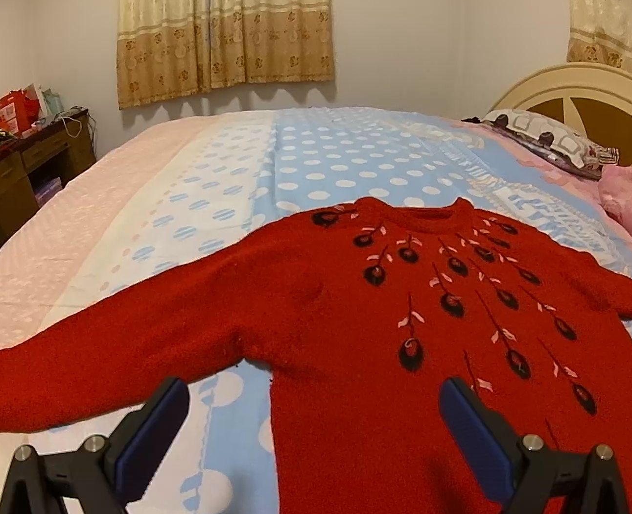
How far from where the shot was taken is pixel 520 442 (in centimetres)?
5.8

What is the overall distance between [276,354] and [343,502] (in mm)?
106

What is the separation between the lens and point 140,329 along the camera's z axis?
210 mm

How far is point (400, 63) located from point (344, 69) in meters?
0.413

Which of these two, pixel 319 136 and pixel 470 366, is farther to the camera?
pixel 319 136

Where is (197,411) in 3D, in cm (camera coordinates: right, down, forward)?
(-7.7, 9.8, 16.4)

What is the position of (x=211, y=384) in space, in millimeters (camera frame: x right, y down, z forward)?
(-72, 85, 181)

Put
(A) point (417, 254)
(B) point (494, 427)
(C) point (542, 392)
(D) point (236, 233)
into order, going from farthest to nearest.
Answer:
(D) point (236, 233) > (A) point (417, 254) > (C) point (542, 392) > (B) point (494, 427)

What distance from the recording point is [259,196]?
1.340 feet

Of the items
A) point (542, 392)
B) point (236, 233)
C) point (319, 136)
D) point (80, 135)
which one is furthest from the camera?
point (80, 135)

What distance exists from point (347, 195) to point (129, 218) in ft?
1.071

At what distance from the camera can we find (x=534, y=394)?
15.3 centimetres

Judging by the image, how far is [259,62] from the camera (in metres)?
1.656

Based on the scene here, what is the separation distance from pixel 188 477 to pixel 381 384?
13.3cm

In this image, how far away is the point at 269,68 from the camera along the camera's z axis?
1.694 metres

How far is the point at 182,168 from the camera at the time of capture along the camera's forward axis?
0.545 meters

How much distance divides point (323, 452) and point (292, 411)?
0.104ft

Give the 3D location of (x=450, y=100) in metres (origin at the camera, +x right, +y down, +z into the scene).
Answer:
(1.026, -1.237, 1.930)

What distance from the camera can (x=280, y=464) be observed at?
13.2 centimetres

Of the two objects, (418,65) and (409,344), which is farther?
(418,65)

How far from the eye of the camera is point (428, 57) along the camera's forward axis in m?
1.738

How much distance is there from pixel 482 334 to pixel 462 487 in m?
0.125
